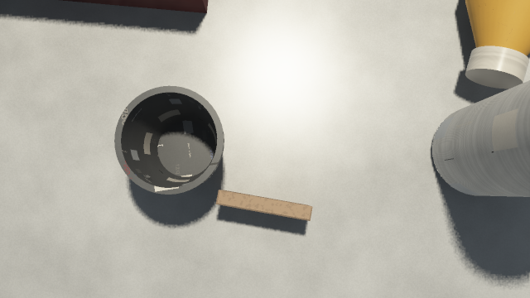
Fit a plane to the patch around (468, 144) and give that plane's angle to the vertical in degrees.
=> roughly 0 degrees
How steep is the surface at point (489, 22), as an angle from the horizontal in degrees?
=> roughly 59 degrees
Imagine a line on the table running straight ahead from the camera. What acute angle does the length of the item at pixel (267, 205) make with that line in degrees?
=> roughly 80 degrees
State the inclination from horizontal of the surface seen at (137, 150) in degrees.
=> roughly 83 degrees
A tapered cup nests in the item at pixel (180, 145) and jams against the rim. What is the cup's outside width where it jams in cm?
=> roughly 4.7 cm
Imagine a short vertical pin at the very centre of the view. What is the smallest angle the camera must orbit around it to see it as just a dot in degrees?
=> roughly 5 degrees
